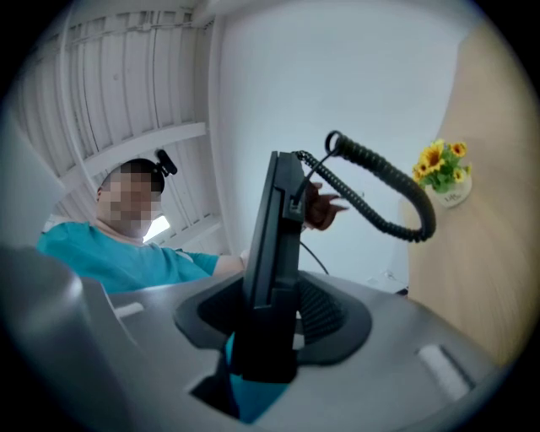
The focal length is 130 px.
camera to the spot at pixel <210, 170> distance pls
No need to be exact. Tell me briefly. It's roughly 1590 mm from the lens.
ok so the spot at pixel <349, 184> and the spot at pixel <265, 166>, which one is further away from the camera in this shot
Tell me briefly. I'd go with the spot at pixel <265, 166>.
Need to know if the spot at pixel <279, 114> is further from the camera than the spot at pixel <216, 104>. nope
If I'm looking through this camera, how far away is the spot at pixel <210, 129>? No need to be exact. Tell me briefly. 1144 mm or so.
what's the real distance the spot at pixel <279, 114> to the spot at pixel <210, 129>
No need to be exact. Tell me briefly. Around 821 mm.
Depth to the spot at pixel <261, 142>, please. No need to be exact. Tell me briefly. I'd say 989 mm.
